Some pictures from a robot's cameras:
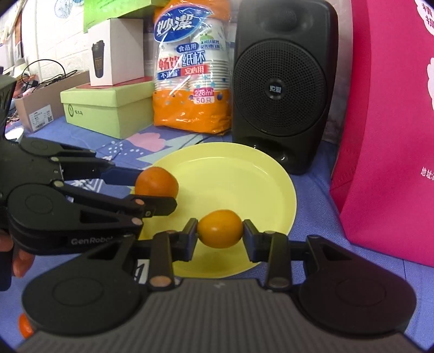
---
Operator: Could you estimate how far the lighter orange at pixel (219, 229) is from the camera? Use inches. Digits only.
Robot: 4.7
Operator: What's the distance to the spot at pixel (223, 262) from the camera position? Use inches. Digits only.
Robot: 6.4
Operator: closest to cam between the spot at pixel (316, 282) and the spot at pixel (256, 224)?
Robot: spot at pixel (316, 282)
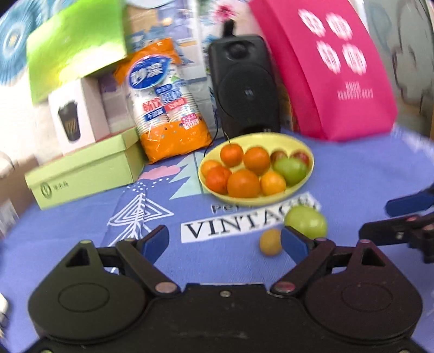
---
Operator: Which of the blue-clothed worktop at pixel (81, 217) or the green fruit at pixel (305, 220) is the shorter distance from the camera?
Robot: green fruit
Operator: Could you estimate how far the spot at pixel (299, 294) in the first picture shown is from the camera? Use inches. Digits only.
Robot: 1.9
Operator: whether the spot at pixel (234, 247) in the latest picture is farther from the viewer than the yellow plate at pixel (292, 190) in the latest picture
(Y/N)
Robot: N.
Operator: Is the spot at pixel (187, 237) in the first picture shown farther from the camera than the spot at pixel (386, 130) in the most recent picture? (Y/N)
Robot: N.
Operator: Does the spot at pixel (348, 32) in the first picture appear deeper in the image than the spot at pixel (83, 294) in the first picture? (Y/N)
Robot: Y.
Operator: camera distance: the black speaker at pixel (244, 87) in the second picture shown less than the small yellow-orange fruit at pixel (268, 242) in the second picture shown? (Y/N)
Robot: N.
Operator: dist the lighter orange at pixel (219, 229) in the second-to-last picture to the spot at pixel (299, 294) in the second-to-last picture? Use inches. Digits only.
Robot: 3.0
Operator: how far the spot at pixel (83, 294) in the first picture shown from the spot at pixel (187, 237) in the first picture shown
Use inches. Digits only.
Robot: 2.5
